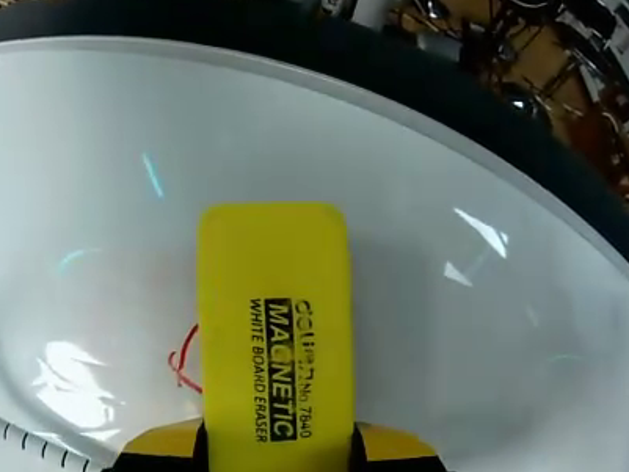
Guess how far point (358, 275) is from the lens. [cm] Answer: 13.9 centimetres.
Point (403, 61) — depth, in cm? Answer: 20.0 centimetres.
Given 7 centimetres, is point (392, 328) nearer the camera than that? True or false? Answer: False.
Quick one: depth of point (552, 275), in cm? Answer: 16.2 centimetres.
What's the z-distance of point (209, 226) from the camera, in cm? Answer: 9.4 centimetres.
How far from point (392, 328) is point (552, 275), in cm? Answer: 11.7 centimetres.
